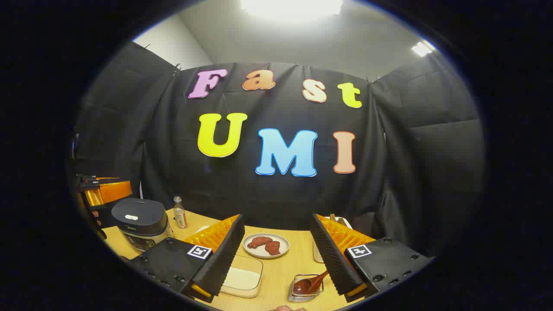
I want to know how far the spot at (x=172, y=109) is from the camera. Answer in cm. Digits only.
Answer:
74
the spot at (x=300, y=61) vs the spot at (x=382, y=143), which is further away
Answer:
spot at (x=300, y=61)
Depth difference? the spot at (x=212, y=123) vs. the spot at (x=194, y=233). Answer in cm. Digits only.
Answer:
27
